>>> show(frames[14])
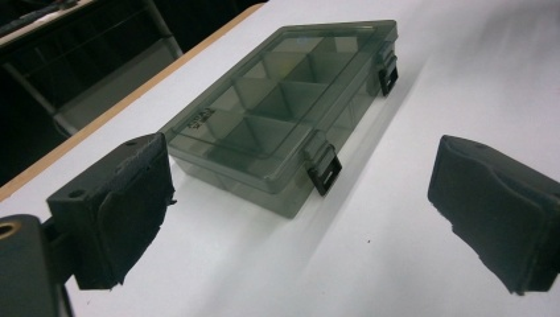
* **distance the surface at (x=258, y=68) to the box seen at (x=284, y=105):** 0.074 m.
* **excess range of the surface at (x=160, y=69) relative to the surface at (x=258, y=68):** 1.522 m.
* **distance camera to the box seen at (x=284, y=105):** 0.255 m.
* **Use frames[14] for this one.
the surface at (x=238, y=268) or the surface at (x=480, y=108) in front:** The surface at (x=238, y=268).
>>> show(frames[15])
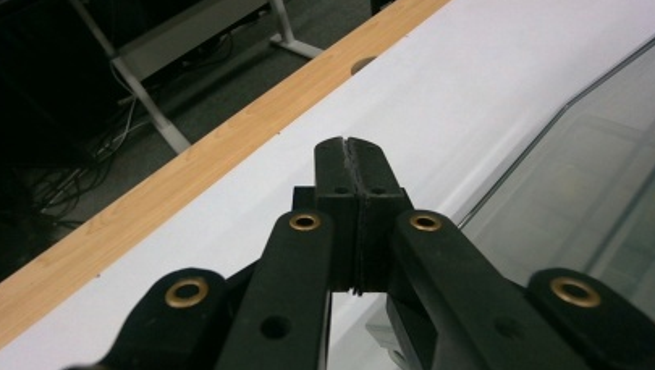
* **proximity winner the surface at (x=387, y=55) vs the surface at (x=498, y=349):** The surface at (x=498, y=349).
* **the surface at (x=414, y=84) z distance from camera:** 0.353 m.
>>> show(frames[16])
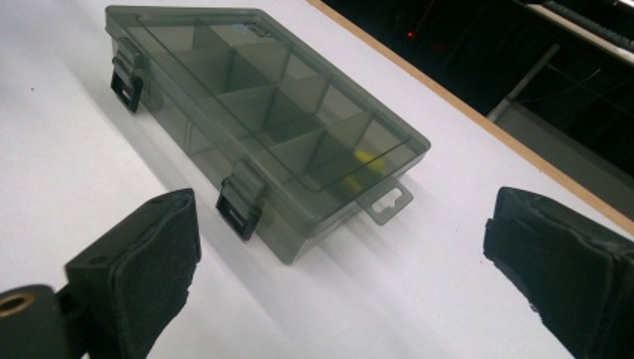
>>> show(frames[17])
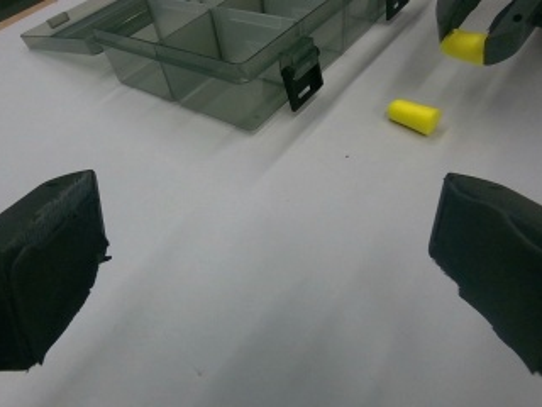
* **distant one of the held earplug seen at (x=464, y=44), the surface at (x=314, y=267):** The held earplug seen at (x=464, y=44).
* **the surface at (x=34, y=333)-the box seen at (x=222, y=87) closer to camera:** The surface at (x=34, y=333).
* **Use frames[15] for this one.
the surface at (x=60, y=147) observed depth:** 1.295 m.
